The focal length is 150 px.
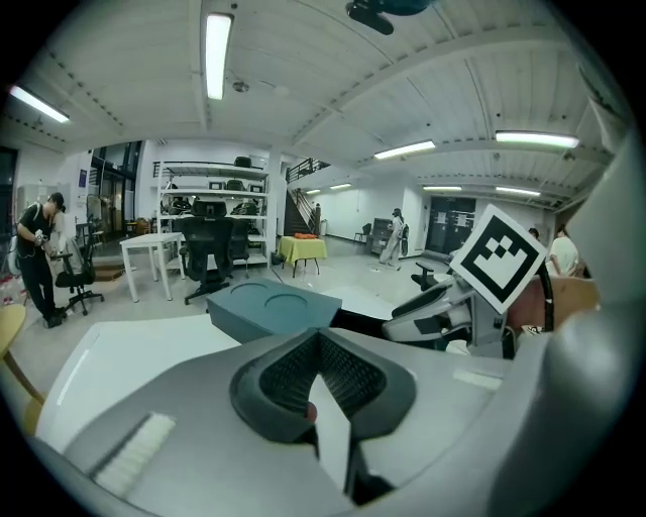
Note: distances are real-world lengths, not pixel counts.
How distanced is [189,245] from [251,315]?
4.892 feet

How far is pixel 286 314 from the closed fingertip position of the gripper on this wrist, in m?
0.155

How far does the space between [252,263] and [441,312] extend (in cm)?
305.6

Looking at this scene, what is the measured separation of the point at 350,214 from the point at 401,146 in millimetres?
3481

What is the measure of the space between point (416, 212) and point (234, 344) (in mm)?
5954

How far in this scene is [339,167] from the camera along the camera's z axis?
3904 mm

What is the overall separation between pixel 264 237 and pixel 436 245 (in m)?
6.215

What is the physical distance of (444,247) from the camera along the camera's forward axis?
496.5 centimetres

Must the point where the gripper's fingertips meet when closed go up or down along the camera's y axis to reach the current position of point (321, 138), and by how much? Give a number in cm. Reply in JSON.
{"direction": "up", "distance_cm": 268.7}

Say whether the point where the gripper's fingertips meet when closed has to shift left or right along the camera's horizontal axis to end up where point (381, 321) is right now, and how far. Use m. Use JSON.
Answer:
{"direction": "right", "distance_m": 0.117}

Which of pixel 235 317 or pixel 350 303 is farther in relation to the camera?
pixel 350 303

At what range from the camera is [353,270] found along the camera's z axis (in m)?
3.424

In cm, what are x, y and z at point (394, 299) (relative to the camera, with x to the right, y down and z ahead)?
(116.6, 67.9, 218.2)

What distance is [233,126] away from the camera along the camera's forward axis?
2318 millimetres

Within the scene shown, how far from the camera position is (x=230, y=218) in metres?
1.363

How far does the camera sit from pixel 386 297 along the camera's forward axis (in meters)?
2.251

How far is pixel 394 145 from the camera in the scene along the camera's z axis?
2769 mm

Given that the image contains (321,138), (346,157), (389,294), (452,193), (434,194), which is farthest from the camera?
(434,194)

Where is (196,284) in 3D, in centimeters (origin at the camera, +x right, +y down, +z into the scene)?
(-185.6, 43.2, 192.4)

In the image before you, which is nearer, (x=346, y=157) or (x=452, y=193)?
(x=346, y=157)

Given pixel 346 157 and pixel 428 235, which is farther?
pixel 428 235

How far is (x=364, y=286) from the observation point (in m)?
2.612

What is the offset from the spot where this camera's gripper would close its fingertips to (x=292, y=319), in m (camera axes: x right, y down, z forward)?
(-0.051, 0.050, 0.123)

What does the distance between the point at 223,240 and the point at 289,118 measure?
255.3 centimetres

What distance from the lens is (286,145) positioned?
2977 millimetres

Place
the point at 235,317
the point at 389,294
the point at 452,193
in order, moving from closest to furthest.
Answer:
the point at 235,317
the point at 389,294
the point at 452,193

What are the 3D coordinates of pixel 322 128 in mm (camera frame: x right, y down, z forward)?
(68, -2534, 2518)
